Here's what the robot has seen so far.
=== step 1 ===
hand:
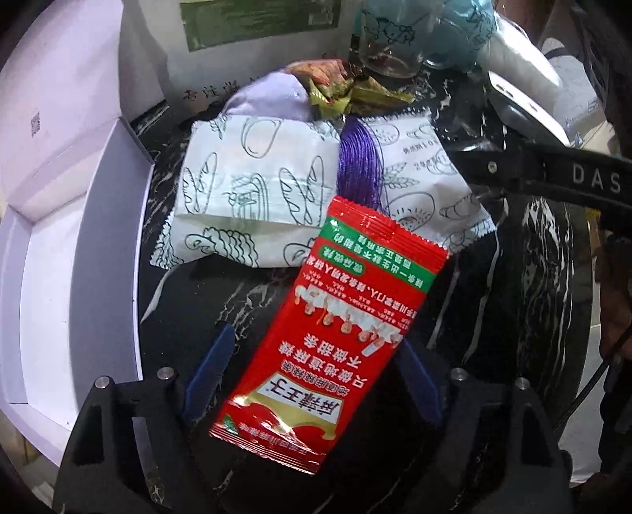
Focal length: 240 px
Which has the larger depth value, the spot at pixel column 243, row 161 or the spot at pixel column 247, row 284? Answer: spot at pixel column 247, row 284
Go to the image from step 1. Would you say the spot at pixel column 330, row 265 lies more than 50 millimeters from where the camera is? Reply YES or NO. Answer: YES
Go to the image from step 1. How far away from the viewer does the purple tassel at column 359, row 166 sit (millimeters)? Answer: 126
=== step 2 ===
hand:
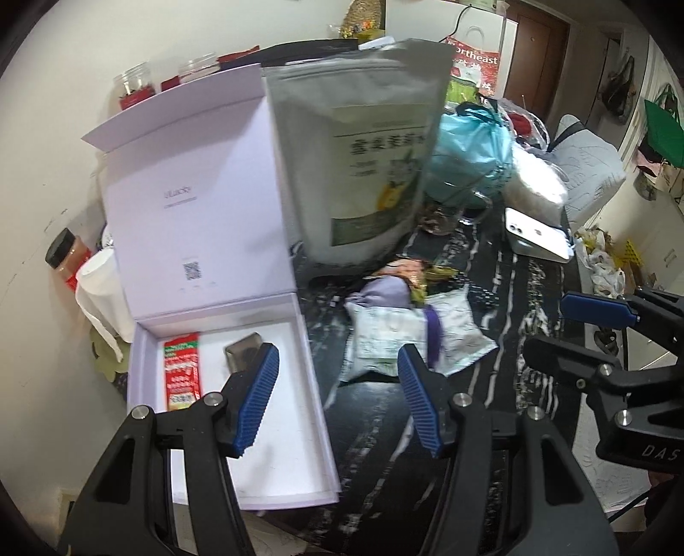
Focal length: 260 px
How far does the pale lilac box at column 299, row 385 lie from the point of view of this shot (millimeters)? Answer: 310
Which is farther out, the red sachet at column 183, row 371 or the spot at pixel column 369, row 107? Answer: red sachet at column 183, row 371
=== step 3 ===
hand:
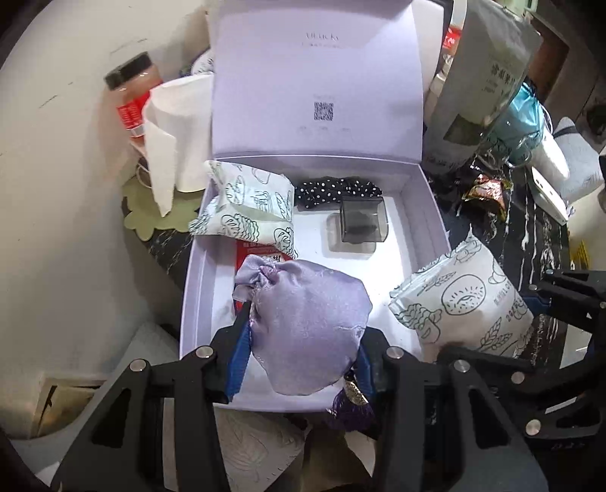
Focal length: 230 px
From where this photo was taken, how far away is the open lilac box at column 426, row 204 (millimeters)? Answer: 235
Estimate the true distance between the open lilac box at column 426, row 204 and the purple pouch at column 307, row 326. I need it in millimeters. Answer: 215
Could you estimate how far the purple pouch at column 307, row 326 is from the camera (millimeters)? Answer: 91
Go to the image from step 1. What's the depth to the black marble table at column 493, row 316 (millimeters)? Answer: 123
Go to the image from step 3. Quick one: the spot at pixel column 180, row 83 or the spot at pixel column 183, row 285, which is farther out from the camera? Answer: spot at pixel column 183, row 285
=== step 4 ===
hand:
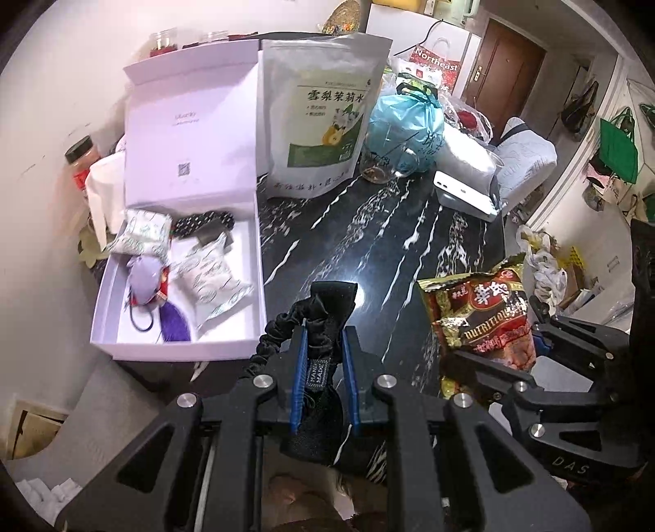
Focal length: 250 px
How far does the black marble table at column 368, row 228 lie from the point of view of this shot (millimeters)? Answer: 453
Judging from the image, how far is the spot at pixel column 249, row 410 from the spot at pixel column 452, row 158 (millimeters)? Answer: 684
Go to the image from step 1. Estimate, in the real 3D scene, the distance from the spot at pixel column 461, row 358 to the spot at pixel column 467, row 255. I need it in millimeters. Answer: 66
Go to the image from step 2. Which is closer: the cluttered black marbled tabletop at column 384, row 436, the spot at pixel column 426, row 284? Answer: cluttered black marbled tabletop at column 384, row 436
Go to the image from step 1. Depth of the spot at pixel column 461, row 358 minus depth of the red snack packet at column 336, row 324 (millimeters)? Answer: 22
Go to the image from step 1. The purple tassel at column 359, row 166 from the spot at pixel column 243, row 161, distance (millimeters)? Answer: 62
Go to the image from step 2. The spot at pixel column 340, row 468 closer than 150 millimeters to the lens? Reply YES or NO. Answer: NO
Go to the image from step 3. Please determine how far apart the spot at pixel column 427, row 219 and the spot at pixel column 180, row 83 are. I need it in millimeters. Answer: 306
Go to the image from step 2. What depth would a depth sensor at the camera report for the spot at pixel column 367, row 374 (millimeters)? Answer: 320
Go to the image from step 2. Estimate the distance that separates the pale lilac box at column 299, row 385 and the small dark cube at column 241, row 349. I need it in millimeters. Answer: 86
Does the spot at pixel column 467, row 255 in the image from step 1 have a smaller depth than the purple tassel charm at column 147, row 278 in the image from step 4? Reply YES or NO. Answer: YES
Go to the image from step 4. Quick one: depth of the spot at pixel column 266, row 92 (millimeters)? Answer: 305
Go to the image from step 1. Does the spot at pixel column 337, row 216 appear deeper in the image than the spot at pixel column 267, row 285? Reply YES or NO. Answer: NO
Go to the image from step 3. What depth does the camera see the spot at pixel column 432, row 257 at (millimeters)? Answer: 222
